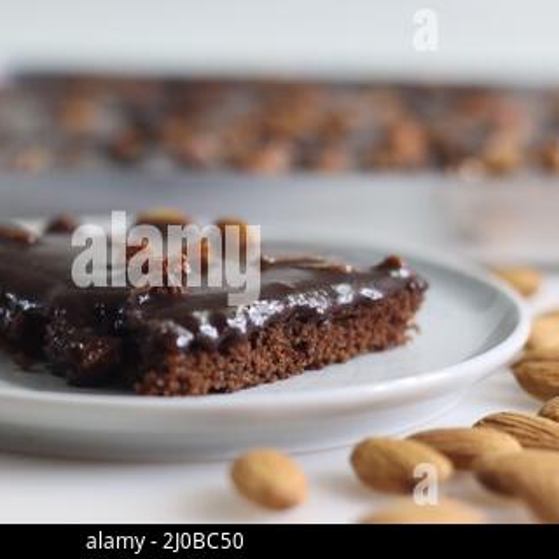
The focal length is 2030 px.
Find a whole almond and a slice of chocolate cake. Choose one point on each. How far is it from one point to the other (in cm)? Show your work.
Whole almond: pixel (423, 514), depth: about 39.0 cm
Slice of chocolate cake: pixel (144, 320), depth: about 42.9 cm
Difference in the image plane: about 6.5 cm
Depth difference = 42.9 - 39.0 = 3.9 cm
Distance = sqrt(difference in the image plane^2 + depth difference^2) = sqrt(6.5^2 + 3.9^2) = 7.6 cm
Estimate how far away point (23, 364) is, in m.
0.453
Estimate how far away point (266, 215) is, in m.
0.596
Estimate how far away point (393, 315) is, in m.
0.474
